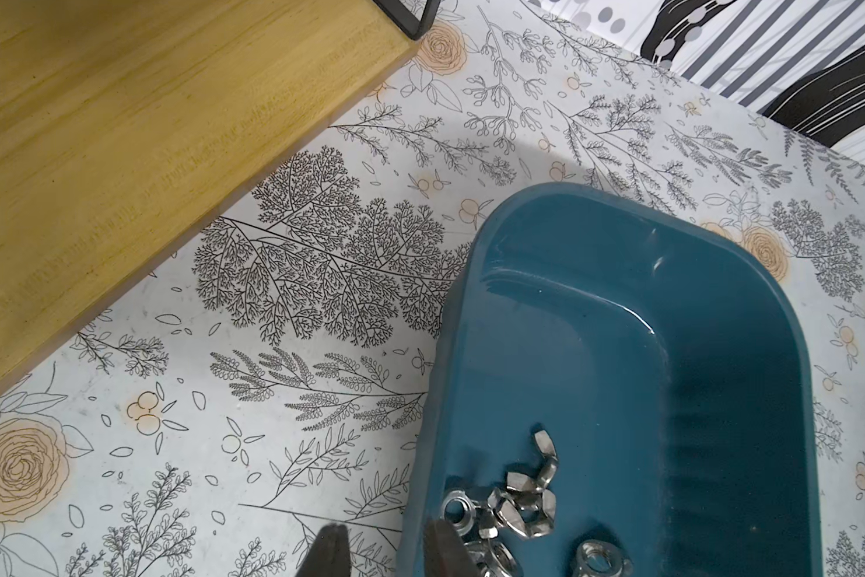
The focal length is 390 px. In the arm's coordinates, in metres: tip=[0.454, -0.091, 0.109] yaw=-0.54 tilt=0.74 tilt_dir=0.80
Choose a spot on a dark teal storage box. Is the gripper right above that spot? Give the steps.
Dark teal storage box: at (633, 387)
Going straight down, the gripper lands at: (335, 480)
Error right in the image ≈ 0.168 m
Error up in the image ≈ 0.042 m
Image right, in the arm's axes = (cos(yaw), sin(yaw)) = (cos(-0.54), sin(-0.54)) = (0.858, -0.514)
Image up, in the arm's axes = (-sin(yaw), cos(yaw)) = (0.514, 0.858)
Move = error right · image right + error up · image up = 0.168 · (0.858, -0.514) + 0.042 · (0.514, 0.858) = (0.166, -0.050) m
New position = tip + move = (0.454, -0.091) + (0.166, -0.050) = (0.620, -0.141) m
Length of the move = √(0.166² + (-0.050)²) = 0.173 m
Lined up (within 0.02 m)? 0.173 ≥ 0.02, so no
